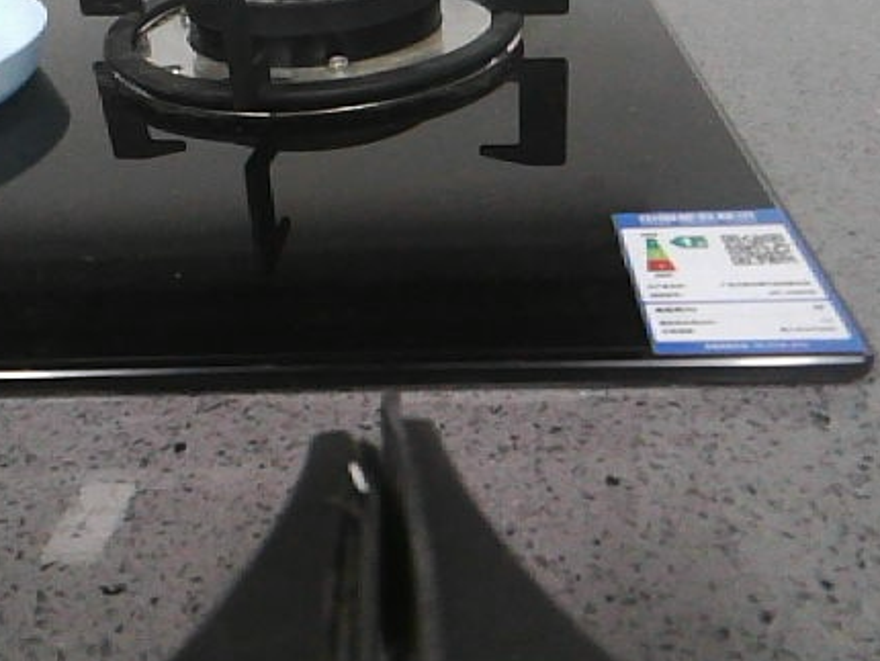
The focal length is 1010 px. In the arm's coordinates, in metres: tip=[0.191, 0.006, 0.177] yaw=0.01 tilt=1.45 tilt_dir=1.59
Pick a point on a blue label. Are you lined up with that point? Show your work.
Blue label: at (729, 285)
Spot straight below the gripper: below the picture
Offset right in the picture ~ 0.083 m
Offset up in the picture ~ 0.128 m
Picture right, in the arm's axes = (cos(yaw), sin(yaw)) = (cos(0.01), sin(0.01)) = (1.000, 0.010)
Picture up, in the arm's axes = (-sin(yaw), cos(yaw)) = (-0.010, 1.000)
Move = offset right * picture right + offset up * picture up = 0.083 * (1.000, 0.010) + 0.128 * (-0.010, 1.000) = (0.082, 0.129) m
New position = tip + move = (0.191, 0.006) + (0.082, 0.129) = (0.273, 0.135) m
Distance to move = sqrt(0.082**2 + 0.129**2) = 0.153 m
Lined up (within 0.02 m)? 0.153 >= 0.02, so no
